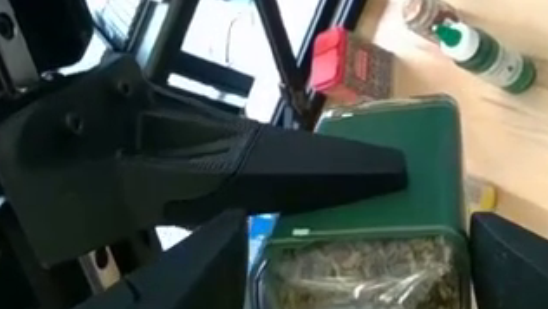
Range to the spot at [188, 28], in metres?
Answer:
Around 1.093 meters.
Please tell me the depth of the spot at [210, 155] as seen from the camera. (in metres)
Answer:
Close to 0.131 meters.
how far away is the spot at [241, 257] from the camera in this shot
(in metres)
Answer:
About 0.095 meters from the camera.
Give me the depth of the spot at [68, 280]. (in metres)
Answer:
0.142 meters from the camera.
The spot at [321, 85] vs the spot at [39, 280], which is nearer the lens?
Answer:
The spot at [39, 280], by the look of it.
